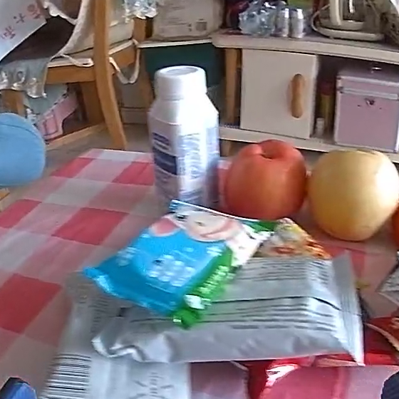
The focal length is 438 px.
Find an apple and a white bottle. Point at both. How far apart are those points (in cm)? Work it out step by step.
Apple: pixel (265, 178), depth ≈ 35.2 cm
White bottle: pixel (183, 135), depth ≈ 34.4 cm
Difference in the image plane ≈ 7.5 cm
Depth difference = 35.2 - 34.4 = 0.8 cm
Total distance = sqrt(difference in the image plane^2 + depth difference^2) = sqrt(7.5^2 + 0.8^2) = 7.5 cm
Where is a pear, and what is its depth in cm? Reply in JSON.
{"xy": [354, 192], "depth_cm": 32.7}
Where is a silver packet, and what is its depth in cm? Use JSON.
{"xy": [237, 321], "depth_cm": 21.8}
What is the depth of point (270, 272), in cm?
25.7
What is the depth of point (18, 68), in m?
1.281
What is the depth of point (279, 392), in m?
0.247
